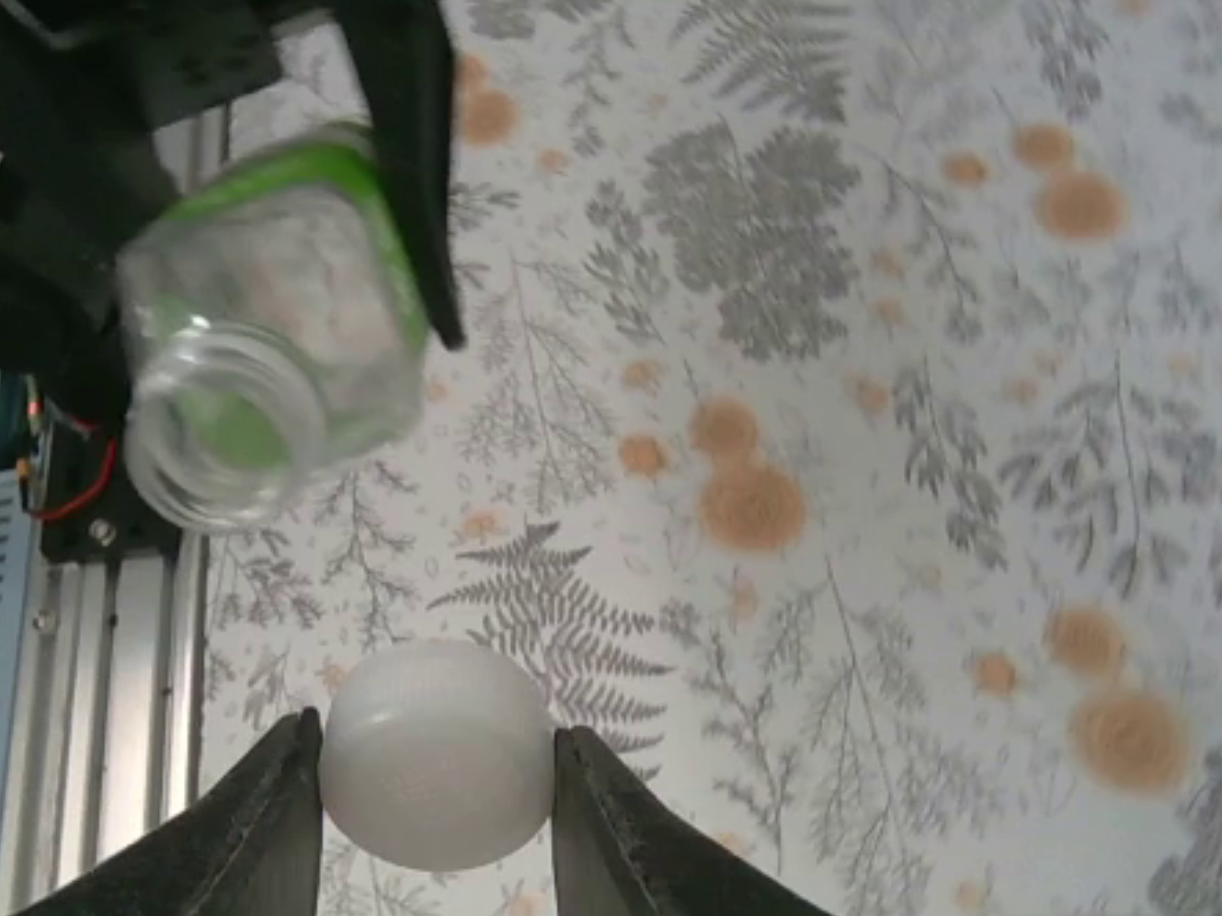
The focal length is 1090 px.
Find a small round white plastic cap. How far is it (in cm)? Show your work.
Pixel: (437, 729)
Endpoints: (437, 641), (437, 870)
Size in the image = 870 − 641 = 229 px
Actual size ≈ 3.1 cm
Depth = focal length × actual size ÷ size in the image = 1090 × 3.1 ÷ 229 = 14.8 cm
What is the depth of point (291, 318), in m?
0.203
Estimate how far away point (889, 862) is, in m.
0.414
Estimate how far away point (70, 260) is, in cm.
45.1
